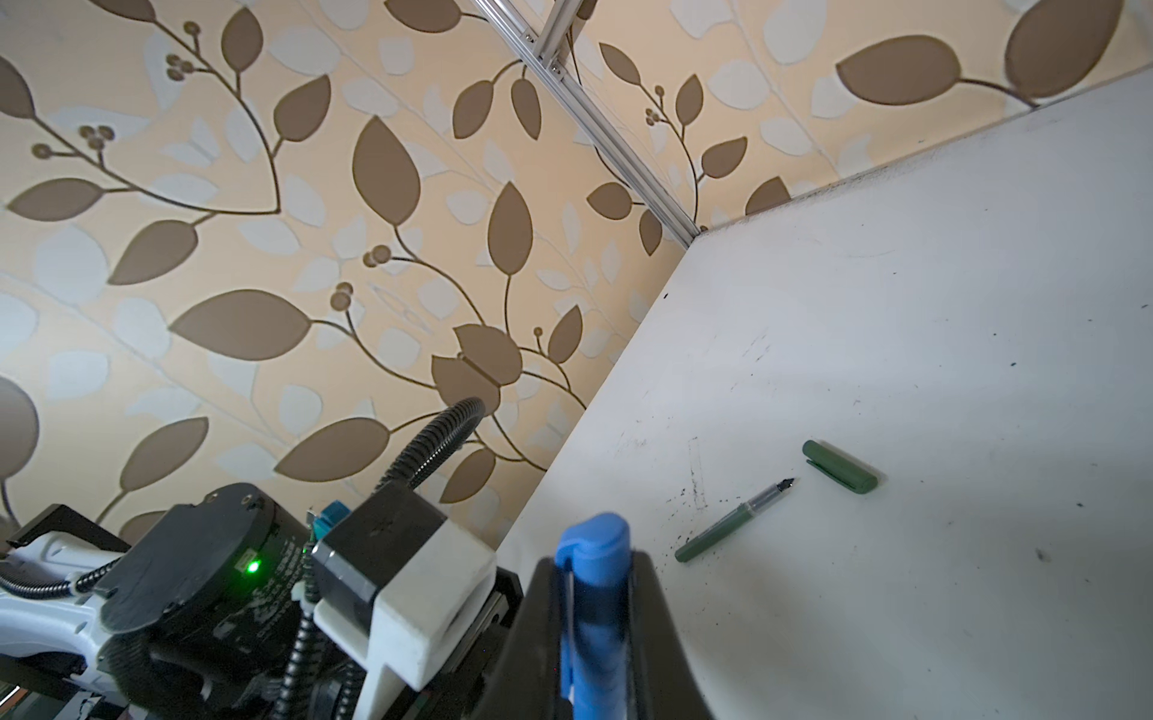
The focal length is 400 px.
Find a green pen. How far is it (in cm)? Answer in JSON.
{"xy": [750, 508], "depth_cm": 33.6}
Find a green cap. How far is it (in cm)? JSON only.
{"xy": [826, 461], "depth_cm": 30.9}
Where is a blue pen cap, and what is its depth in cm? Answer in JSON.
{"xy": [594, 553], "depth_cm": 8.1}
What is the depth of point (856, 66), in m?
0.459
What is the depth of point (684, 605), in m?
0.337
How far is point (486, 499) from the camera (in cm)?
71.6
